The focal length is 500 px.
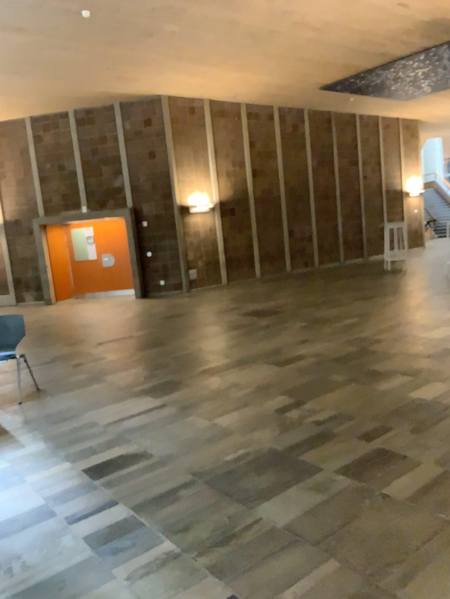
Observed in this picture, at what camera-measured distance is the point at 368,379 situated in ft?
14.8

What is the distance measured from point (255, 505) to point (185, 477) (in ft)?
1.80

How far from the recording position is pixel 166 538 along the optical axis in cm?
245

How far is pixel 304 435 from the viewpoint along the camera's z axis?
3484 millimetres

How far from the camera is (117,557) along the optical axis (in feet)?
7.71

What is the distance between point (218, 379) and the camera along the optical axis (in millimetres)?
4922

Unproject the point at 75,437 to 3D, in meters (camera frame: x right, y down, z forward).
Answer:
(-1.14, 1.06, 3.81)

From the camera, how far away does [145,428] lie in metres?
3.87

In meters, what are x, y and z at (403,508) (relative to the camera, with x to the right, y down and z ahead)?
(0.89, 1.06, 2.53)

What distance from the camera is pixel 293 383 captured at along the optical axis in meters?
4.59

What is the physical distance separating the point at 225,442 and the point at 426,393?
5.62ft

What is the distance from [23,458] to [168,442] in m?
1.02

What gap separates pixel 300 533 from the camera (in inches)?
94.3

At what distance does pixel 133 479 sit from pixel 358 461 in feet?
4.50

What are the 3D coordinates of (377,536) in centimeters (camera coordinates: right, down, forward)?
(70, 110, 233)

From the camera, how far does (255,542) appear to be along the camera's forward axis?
236 centimetres
